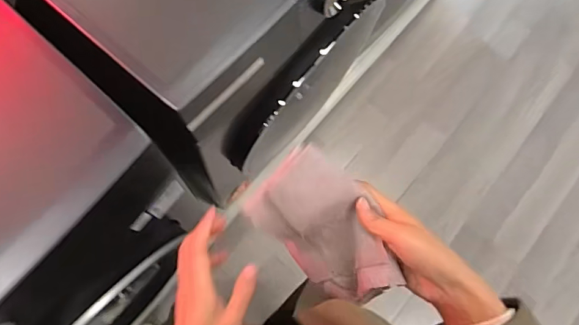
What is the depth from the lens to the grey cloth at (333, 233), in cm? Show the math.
Edge pixels: (280, 162), (404, 286)
True size parallel to the image plane: about 17.5 cm
Size in the image = sqrt((404 - 280)^2 + (286 - 162)^2) = 175 px
Focal length: about 440 px
Depth = focal length * true size / size in the image = 440 * 17.5 / 175 = 44.0 cm
